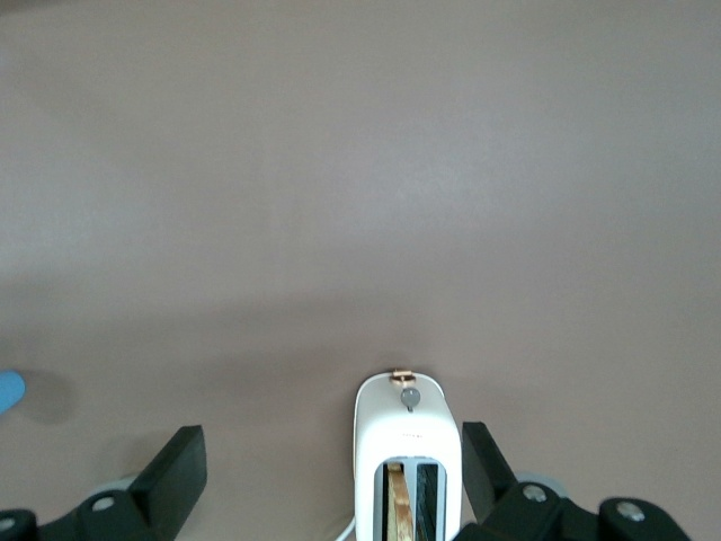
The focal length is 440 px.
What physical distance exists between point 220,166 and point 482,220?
1.311ft

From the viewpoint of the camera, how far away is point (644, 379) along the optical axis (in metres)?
0.672

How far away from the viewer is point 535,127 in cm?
63.2

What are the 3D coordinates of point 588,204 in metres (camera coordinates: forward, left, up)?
(0.643, -0.334, 0.100)

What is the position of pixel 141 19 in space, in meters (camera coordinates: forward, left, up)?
(0.627, 0.322, 0.367)

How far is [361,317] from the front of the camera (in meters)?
0.671

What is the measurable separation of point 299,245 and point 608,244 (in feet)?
1.526

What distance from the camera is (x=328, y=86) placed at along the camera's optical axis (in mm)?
632

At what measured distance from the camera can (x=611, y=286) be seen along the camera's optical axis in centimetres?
65.7

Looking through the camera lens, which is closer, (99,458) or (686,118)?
(686,118)

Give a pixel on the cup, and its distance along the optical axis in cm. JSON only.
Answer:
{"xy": [10, 390], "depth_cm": 65.2}

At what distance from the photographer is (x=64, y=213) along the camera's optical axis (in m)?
0.661

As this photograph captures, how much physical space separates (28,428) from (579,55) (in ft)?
3.375

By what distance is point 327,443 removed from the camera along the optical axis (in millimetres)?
696

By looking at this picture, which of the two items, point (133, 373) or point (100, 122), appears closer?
point (100, 122)

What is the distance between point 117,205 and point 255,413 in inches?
15.13

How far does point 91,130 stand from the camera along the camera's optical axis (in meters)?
0.647
